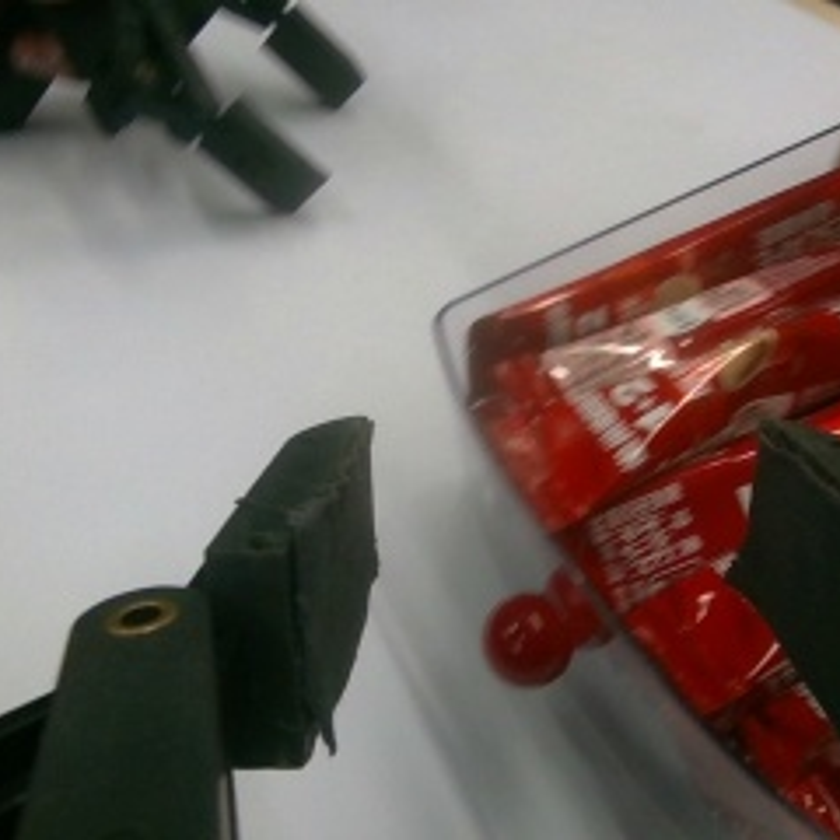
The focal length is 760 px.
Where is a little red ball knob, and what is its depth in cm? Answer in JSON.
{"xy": [526, 638], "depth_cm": 13.7}
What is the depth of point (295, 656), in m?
0.070
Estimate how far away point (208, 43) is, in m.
0.369
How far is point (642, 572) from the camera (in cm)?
14.1
